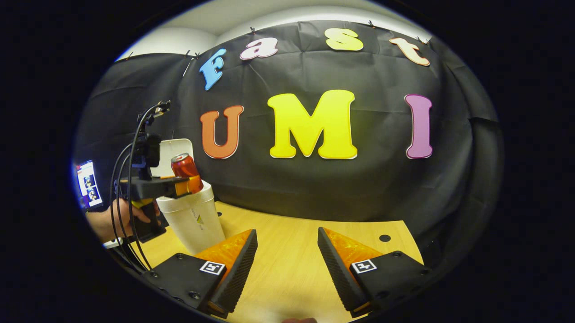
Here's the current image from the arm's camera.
Query: Can you tell how far the wooden table at [287, 269] is from the camera? (Unit: cm) No need to be exact. Tell me briefly.
Result: About 34 centimetres from the camera.
Query: Can you tell how far pixel [327, 249] is from the camera? (Unit: cm) No need to be exact. Tell me briefly.
Result: About 10 centimetres from the camera.
Query: Can you tell how far pixel [257, 207] is from the camera? (Unit: cm) No need to be exact. Tell me briefly.
Result: About 73 centimetres from the camera.
Query: Can you tell how far pixel [393, 170] is from the camera? (Unit: cm) No need to be exact. Tell me briefly.
Result: About 47 centimetres from the camera.
Query: Can you tell how far pixel [204, 121] is from the camera? (Unit: cm) No need to be exact. Tell me briefly.
Result: About 72 centimetres from the camera.
Query: Can you tell how far pixel [269, 176] is from the camera? (Unit: cm) No need to be exact. Tell me briefly.
Result: About 65 centimetres from the camera.
